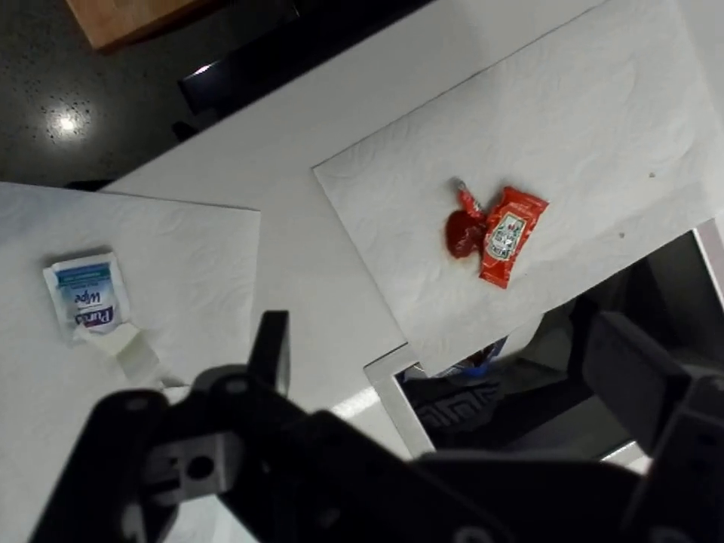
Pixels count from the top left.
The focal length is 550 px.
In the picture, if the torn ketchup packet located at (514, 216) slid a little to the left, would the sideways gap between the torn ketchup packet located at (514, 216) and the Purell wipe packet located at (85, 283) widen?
no
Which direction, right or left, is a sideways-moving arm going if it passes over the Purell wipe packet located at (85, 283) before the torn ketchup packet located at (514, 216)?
right
